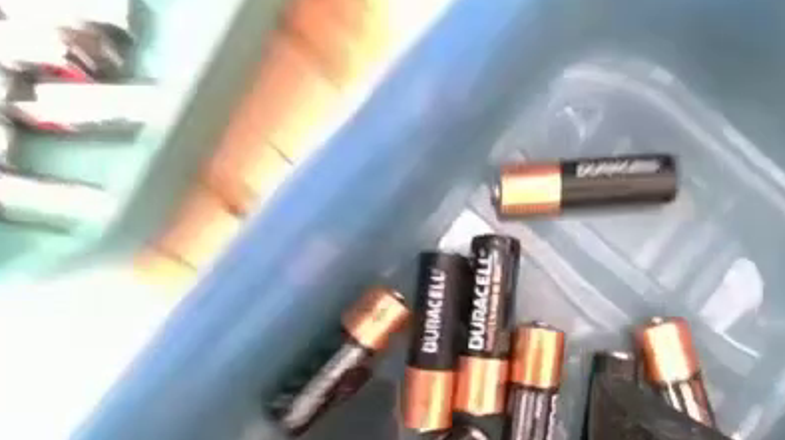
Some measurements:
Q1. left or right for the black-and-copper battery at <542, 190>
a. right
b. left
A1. a. right

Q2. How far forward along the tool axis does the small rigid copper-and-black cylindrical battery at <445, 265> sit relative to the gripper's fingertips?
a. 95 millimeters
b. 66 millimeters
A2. b. 66 millimeters

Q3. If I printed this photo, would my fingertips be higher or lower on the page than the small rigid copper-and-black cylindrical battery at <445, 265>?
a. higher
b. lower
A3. b. lower

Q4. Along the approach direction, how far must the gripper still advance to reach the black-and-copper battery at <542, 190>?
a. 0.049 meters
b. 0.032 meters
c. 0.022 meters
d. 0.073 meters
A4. d. 0.073 meters

